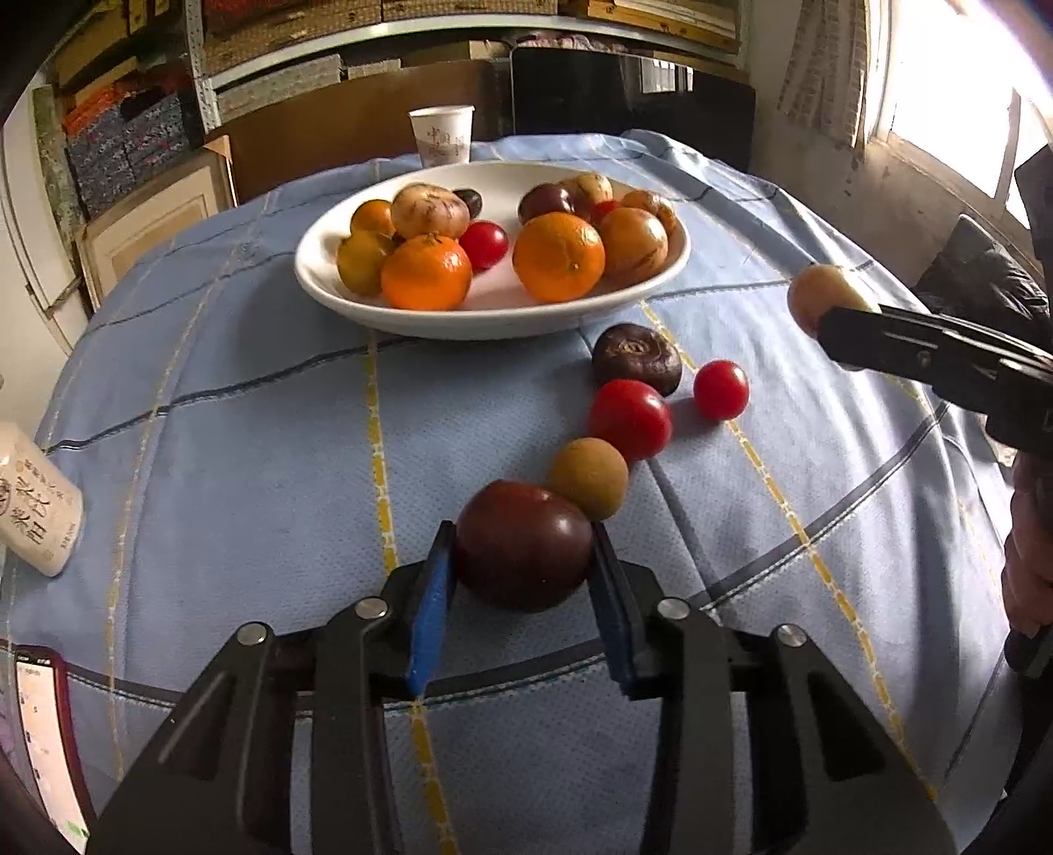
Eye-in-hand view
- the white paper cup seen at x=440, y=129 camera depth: 0.335 metres.
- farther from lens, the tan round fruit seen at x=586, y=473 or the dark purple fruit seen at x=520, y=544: The tan round fruit.
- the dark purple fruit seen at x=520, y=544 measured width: 0.036 metres.
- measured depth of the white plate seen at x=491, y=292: 0.215 metres.
